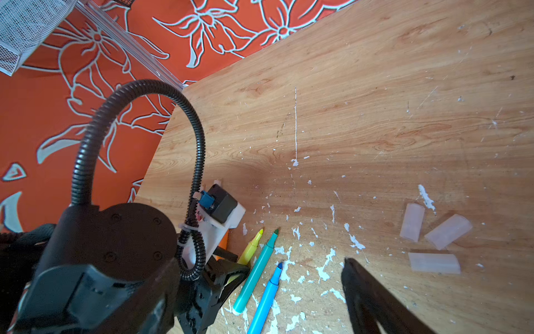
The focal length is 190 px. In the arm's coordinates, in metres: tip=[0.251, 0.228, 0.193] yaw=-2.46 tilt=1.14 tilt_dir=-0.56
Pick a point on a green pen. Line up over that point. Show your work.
Green pen: pixel (254, 275)
Going straight down, the gripper lands at: (348, 282)
Error right in the picture ≈ -0.126 m
Error up in the picture ≈ 0.010 m
Picture right, in the arm's axes = (cos(yaw), sin(yaw)) = (cos(-2.46), sin(-2.46)) = (-0.777, -0.630)
Picture up, in the arm's axes = (-sin(yaw), cos(yaw)) = (0.630, -0.777)
Move = error right × picture right + error up × picture up = -0.126 × (-0.777, -0.630) + 0.010 × (0.630, -0.777) = (0.104, 0.072) m
Target = tip + move = (0.251, 0.228) + (0.104, 0.072) = (0.355, 0.300) m
Distance to move = √(0.104² + 0.072²) = 0.126 m
Lined up to begin with (within 0.02 m)? 0.126 ≥ 0.02, so no
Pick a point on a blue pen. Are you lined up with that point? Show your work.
Blue pen: pixel (262, 312)
Going straight down, the gripper lands at: (348, 282)
Error right in the picture ≈ -0.112 m
Error up in the picture ≈ -0.030 m
Picture right, in the arm's axes = (cos(yaw), sin(yaw)) = (cos(-2.46), sin(-2.46)) = (-0.777, -0.630)
Picture up, in the arm's axes = (-sin(yaw), cos(yaw)) = (0.630, -0.777)
Move = error right × picture right + error up × picture up = -0.112 × (-0.777, -0.630) + (-0.030) × (0.630, -0.777) = (0.068, 0.094) m
Target = tip + move = (0.251, 0.228) + (0.068, 0.094) = (0.319, 0.322) m
Distance to move = √(0.068² + 0.094²) = 0.116 m
Lined up (within 0.02 m)? 0.116 ≥ 0.02, so no
